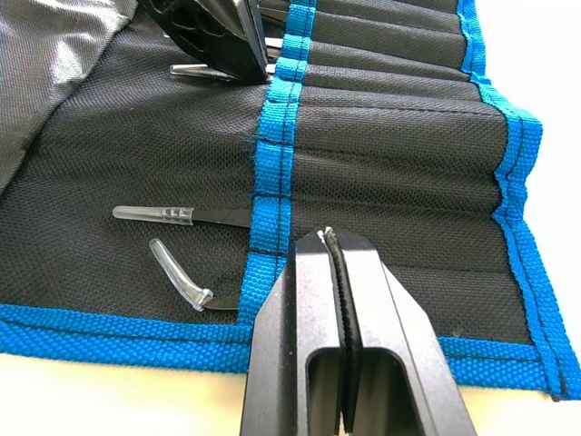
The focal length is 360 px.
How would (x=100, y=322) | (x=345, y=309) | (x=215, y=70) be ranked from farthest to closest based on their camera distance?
(x=215, y=70) > (x=100, y=322) > (x=345, y=309)

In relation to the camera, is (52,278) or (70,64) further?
(70,64)

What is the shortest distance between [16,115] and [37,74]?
22 mm

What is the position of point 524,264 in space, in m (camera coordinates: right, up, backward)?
(0.072, -0.015, -0.109)

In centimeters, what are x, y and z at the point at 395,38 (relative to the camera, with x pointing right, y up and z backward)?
(4.9, 8.3, -16.6)

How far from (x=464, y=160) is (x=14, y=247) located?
0.139 metres

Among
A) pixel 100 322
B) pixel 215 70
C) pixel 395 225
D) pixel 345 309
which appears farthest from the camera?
pixel 215 70

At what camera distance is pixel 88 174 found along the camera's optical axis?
116 millimetres

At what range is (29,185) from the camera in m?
0.114

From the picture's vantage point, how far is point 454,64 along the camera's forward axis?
165 millimetres

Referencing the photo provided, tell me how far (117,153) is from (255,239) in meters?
0.057

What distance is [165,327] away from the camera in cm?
9.3

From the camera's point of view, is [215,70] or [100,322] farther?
[215,70]

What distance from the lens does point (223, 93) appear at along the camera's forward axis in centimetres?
13.6

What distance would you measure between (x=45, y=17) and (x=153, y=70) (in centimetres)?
4.9

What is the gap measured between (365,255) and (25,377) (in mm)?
89

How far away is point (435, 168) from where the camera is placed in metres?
0.115

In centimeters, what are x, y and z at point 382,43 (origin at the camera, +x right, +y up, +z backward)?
(4.2, 8.1, -16.5)

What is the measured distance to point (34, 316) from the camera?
92mm

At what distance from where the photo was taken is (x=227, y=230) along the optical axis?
0.110m

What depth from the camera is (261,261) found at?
10.3 cm

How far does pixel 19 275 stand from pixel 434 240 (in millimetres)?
122

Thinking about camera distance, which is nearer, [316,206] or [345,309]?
[345,309]
